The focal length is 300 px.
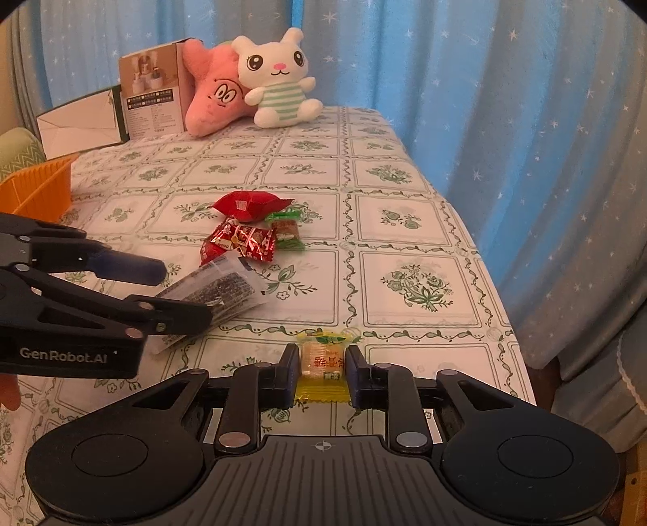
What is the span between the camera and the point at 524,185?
636mm

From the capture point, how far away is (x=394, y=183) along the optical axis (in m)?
0.319

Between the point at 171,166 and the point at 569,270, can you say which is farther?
the point at 569,270

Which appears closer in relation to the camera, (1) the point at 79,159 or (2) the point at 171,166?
(2) the point at 171,166

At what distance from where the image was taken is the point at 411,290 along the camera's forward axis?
21.3 centimetres

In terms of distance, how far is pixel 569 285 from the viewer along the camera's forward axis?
28.50 inches

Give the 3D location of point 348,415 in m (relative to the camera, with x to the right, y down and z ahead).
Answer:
(0.014, 0.071, 0.148)

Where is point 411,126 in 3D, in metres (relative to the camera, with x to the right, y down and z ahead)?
(0.216, -0.375, 0.648)

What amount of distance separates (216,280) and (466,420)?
6.53 inches

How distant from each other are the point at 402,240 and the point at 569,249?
2.661 ft

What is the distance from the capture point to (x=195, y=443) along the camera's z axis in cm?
5.3

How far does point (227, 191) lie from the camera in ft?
1.001

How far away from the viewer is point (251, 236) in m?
0.225

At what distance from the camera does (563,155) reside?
0.549 metres

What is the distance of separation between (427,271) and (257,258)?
13.1 cm

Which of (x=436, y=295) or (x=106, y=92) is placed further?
(x=106, y=92)

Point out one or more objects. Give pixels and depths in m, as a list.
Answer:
- yellow candy [323, 364]: 0.125 m
- bench [404, 226]: 0.269 m

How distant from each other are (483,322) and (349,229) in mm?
137
